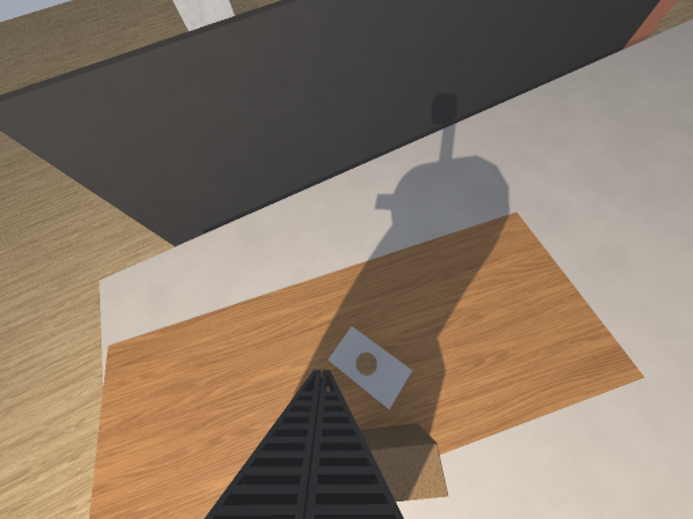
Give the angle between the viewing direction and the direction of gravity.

26 deg.

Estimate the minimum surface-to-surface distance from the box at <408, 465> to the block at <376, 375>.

1.8 cm.

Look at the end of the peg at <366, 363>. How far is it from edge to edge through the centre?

2.3 cm.

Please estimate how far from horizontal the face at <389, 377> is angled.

0 deg.

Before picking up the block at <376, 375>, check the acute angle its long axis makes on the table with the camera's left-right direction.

36 deg.

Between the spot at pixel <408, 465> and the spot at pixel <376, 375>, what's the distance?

9.2 cm.

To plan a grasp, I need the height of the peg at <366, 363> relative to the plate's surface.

0.8 cm.

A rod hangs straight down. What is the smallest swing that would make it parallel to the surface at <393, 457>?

90 deg.

